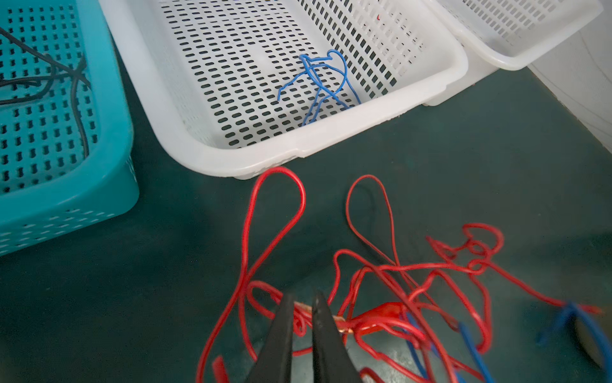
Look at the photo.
The vertical direction in the picture that takes the teal basket seen at [60, 193] to the white basket seen at [209, 55] is up.
Horizontal side of the fingertips where the teal basket seen at [60, 193] appears: left
The correct sideways move for the gripper to line up with the white basket seen at [209, 55] is to the left.
the depth move for the white basket seen at [209, 55] to reach the teal basket seen at [60, 193], relative to the camera, is closer
